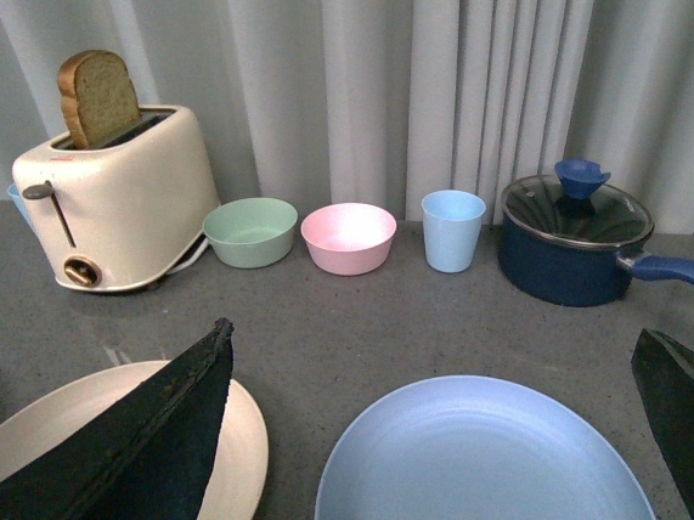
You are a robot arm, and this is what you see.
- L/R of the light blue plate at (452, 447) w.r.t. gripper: right
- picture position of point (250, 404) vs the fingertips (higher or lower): lower
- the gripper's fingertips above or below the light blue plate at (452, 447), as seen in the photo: above
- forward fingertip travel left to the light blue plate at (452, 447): 169 mm
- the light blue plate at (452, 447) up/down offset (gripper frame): down 266 mm
